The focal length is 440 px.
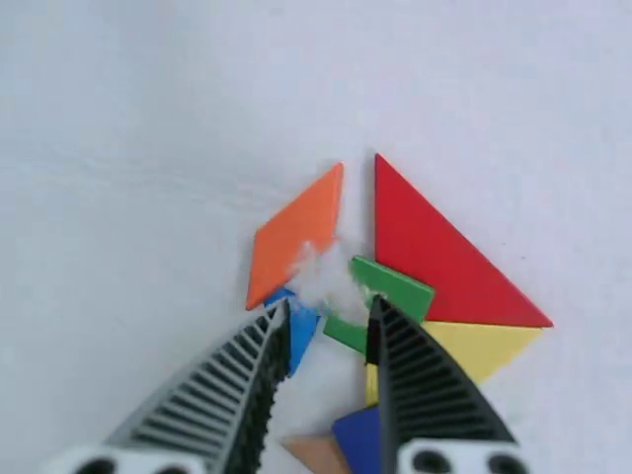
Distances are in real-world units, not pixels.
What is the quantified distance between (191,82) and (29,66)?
0.099 metres

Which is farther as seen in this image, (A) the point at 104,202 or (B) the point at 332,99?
(A) the point at 104,202

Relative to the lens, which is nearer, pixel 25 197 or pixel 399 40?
pixel 399 40

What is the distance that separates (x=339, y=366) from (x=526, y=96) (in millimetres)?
135

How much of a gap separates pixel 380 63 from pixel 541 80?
2.46 inches

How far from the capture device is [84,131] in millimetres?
230

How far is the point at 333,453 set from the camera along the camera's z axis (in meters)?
0.194

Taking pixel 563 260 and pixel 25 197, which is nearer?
pixel 563 260

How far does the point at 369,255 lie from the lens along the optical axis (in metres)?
0.192

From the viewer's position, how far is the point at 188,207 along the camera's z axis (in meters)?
0.217

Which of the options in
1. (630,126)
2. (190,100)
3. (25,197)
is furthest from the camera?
(25,197)

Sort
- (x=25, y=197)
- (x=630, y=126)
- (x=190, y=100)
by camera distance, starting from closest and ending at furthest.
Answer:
(x=630, y=126)
(x=190, y=100)
(x=25, y=197)

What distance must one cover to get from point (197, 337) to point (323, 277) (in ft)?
0.243

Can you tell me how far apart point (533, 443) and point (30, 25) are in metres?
0.313

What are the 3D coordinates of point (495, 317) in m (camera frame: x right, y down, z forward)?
(0.069, 0.031, 0.172)

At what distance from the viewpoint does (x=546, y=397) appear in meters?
0.174

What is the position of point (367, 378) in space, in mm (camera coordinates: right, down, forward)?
(22, 61, 192)

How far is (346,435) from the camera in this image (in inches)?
7.43

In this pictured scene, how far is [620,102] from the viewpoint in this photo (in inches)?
6.46

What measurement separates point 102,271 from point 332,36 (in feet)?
0.532

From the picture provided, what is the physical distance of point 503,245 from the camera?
0.176 metres

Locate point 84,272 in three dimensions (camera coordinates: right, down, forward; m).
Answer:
(-0.122, 0.018, 0.235)

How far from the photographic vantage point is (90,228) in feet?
0.764
